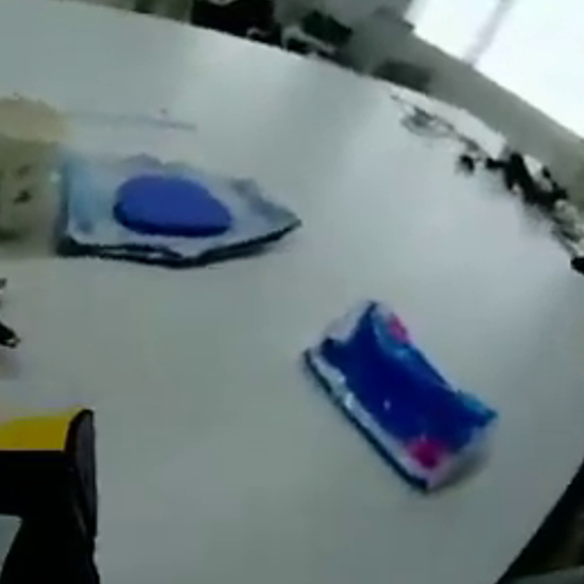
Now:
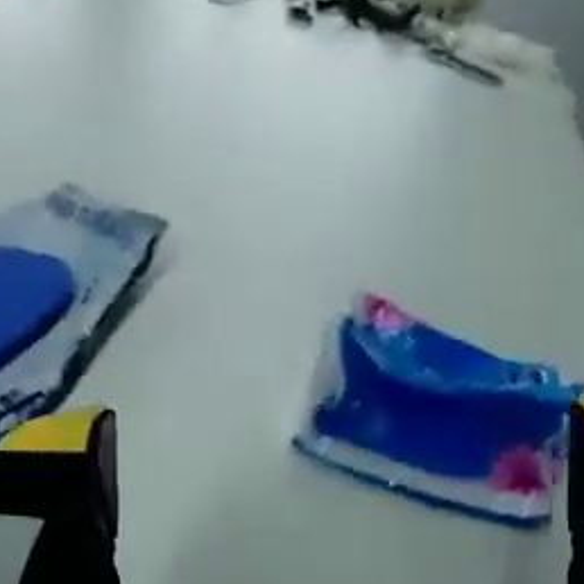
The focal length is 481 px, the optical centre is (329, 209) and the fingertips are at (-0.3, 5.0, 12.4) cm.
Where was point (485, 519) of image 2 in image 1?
[389, 463]
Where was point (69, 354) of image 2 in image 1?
[207, 248]
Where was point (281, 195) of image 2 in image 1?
[381, 254]
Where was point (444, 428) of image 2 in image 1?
[395, 396]
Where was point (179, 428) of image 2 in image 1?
[247, 312]
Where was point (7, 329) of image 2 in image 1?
[179, 219]
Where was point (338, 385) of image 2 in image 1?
[346, 334]
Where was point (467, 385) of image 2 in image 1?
[421, 374]
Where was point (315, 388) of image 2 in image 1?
[332, 328]
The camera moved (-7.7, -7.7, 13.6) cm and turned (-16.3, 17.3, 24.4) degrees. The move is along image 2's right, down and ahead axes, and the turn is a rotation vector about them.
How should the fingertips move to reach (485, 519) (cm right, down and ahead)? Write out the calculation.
Same point in image 1: (389, 463)
Lens distortion: too large to triangulate
Depth by eye ≈ 18.3 cm
Right of the camera ≈ 7.3 cm
Down from the camera ≈ 14.5 cm
Offset = (right, down, depth) − fingertips = (7.3, 14.5, 18.3) − (-0.3, 5.0, 12.4) = (7.6, 9.5, 5.9) cm
Would the fingertips close on that exact spot? no
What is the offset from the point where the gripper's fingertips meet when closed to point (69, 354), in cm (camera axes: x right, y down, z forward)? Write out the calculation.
Same point in image 1: (207, 248)
Lens distortion: too large to triangulate
Depth by eye ≈ 19.9 cm
Right of the camera ≈ -12.5 cm
Down from the camera ≈ 6.9 cm
Offset = (right, down, depth) − fingertips = (-12.5, 6.9, 19.9) − (-0.3, 5.0, 12.4) = (-12.2, 1.9, 7.5) cm
Would the fingertips close on that exact spot? no
